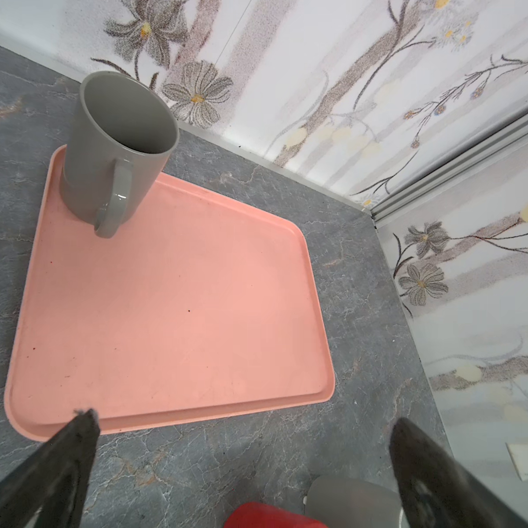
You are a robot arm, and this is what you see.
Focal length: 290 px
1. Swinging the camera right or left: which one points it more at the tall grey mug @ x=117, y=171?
left
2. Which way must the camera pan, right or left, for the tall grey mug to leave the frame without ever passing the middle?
right
